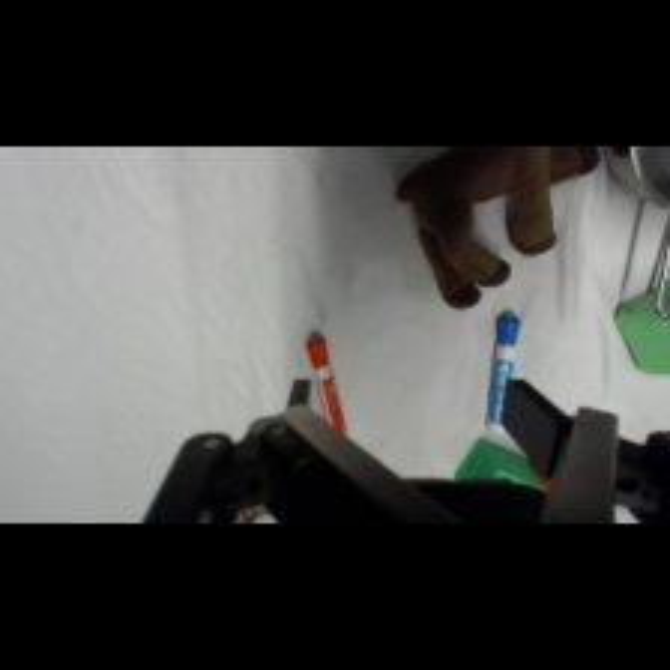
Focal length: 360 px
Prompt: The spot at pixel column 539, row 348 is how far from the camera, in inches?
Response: Approx. 14.1 in

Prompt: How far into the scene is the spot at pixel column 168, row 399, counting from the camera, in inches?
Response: Approx. 15.0 in

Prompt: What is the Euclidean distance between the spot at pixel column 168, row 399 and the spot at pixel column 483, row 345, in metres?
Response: Approx. 0.327 m

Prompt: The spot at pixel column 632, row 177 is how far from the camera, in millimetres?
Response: Approx. 286 mm

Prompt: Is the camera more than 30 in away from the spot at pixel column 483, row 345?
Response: No

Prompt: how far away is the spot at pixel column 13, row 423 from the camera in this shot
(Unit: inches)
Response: Approx. 15.4 in

